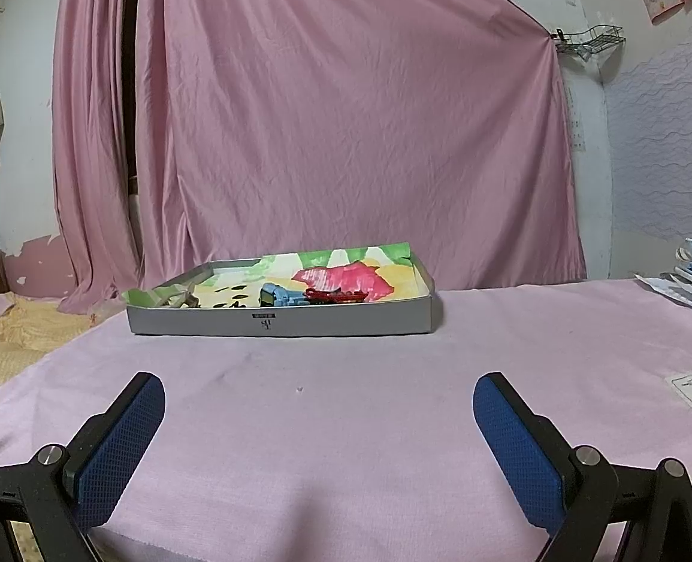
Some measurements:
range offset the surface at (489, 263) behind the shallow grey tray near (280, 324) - 772 mm
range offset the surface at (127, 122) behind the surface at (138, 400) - 1225 mm
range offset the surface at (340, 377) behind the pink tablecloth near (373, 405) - 41 mm
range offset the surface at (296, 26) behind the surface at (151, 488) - 906 mm
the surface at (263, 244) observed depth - 1187 mm
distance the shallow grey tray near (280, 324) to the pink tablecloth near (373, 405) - 147 mm
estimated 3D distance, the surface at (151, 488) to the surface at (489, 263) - 1137 mm
